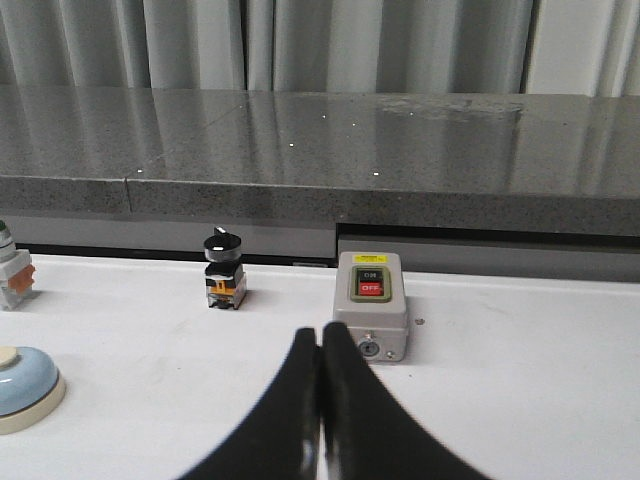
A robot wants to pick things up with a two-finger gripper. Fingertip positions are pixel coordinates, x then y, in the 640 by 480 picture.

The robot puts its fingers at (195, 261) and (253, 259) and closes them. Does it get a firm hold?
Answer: Yes

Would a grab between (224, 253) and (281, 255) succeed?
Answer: No

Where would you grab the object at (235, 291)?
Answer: [[194, 261], [253, 260]]

